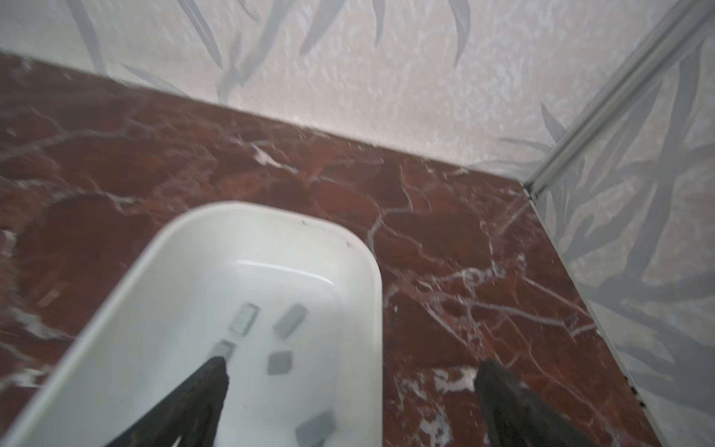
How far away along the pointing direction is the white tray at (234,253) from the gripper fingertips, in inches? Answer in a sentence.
Counting only the direction the gripper points, the white tray at (234,253) is ahead of the jaw tips by 5.5 in.

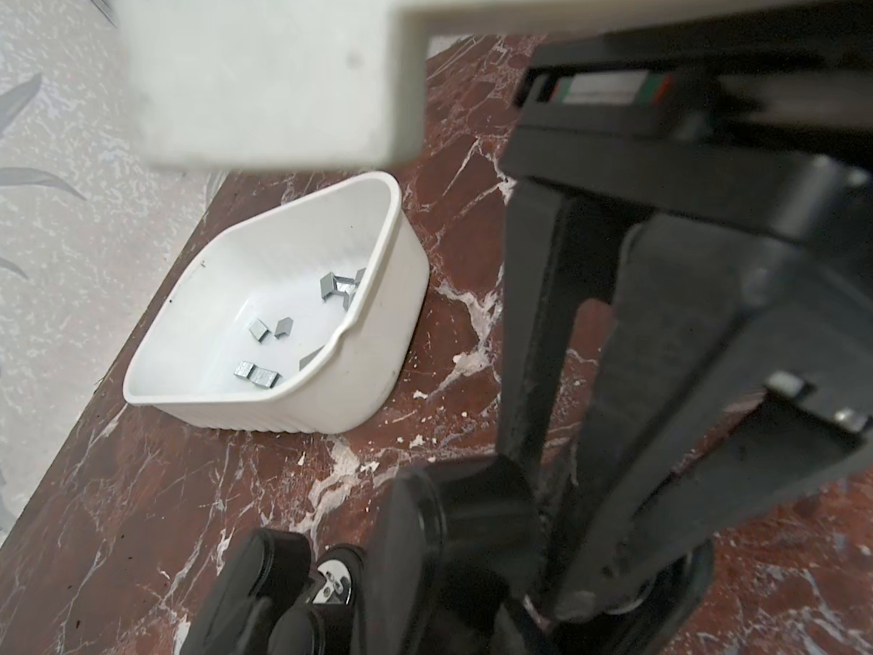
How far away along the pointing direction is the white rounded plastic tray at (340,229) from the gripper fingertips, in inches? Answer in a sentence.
Counting only the direction the gripper points, the white rounded plastic tray at (340,229) is ahead of the jaw tips by 12.4 in.

